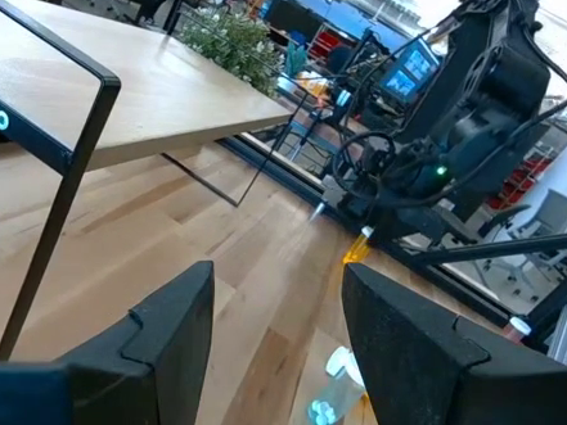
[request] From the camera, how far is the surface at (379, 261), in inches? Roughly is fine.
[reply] It's about 28 inches away.
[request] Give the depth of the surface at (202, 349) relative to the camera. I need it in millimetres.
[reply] 84 millimetres.
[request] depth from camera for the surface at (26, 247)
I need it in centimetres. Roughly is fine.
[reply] Estimated at 30 centimetres.
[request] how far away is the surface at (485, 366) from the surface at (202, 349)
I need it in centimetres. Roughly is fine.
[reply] About 5 centimetres.
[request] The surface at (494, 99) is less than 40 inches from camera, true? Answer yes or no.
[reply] yes
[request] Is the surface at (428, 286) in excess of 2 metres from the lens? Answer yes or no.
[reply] no
